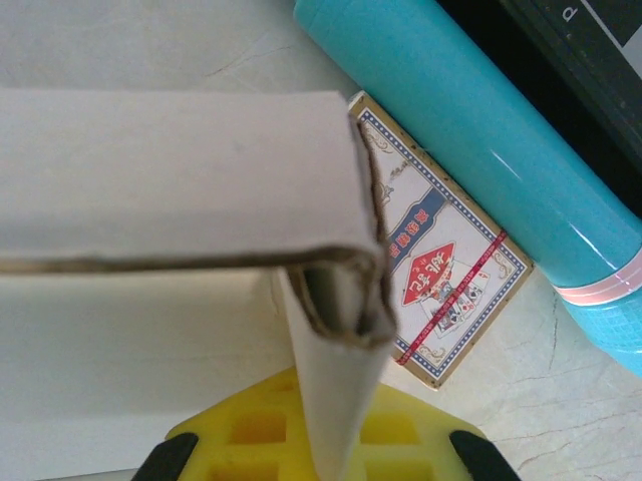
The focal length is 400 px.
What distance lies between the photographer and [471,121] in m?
0.116

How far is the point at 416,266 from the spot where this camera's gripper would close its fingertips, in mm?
58

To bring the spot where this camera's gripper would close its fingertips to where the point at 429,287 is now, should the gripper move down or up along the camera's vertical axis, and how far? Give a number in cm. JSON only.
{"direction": "up", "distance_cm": 2.0}

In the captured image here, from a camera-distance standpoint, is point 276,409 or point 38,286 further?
point 38,286

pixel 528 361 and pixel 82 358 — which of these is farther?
pixel 528 361

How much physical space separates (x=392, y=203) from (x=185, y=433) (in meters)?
0.091

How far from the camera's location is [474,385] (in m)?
0.163

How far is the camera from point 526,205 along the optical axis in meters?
0.128

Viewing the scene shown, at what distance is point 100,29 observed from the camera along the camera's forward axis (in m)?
0.122

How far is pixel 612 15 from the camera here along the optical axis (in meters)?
0.112

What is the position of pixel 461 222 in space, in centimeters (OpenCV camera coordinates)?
(5.0, -0.6, 13.4)

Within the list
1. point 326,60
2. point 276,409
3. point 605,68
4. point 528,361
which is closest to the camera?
point 276,409

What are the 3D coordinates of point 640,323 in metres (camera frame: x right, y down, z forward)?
(0.109, 0.027, 0.131)

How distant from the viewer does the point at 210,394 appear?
14.1cm

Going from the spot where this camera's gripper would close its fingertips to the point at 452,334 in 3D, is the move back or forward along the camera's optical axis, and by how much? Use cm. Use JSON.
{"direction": "forward", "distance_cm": 4.5}

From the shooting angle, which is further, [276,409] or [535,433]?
[535,433]

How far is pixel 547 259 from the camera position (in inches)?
5.39

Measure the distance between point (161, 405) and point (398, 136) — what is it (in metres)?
0.123

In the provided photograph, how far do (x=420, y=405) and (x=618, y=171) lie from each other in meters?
0.110

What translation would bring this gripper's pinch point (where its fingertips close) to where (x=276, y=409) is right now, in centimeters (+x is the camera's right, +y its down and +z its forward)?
(-0.9, -0.5, -2.1)

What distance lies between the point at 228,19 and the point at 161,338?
4.31 inches

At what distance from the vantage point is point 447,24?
114 millimetres

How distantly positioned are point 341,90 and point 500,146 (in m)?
0.057

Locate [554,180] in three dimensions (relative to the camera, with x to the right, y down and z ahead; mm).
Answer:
(75, -19, 123)

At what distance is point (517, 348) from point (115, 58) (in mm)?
186

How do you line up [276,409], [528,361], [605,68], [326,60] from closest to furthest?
[276,409], [605,68], [326,60], [528,361]

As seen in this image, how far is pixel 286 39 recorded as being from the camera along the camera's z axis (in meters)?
0.134
